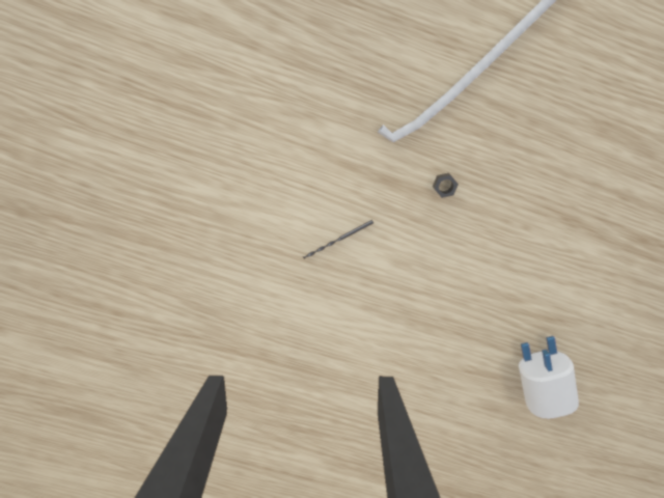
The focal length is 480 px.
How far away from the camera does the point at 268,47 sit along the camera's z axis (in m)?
0.33

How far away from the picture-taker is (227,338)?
42.0cm

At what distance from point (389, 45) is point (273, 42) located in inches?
3.14

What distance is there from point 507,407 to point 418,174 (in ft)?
0.80

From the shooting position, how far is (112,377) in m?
0.43

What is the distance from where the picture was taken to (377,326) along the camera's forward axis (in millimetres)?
416

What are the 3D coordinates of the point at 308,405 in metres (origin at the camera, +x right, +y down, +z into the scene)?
(-0.022, 0.146, 0.448)

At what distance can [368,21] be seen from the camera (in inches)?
12.77

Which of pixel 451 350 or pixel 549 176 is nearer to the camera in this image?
pixel 549 176

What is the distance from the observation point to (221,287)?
1.316 ft

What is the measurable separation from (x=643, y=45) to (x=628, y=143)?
6.8 cm

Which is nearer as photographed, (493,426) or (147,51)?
(147,51)

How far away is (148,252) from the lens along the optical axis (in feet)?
1.27

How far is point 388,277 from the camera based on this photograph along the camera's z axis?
1.306ft

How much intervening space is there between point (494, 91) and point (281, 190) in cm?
17.0

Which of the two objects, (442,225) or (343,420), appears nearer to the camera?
(442,225)

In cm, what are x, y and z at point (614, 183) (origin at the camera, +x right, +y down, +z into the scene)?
(21.7, -5.0, 36.8)

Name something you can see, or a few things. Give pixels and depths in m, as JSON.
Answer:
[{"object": "charger", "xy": [548, 381], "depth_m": 0.394}, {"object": "nut", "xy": [449, 190], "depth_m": 0.365}]
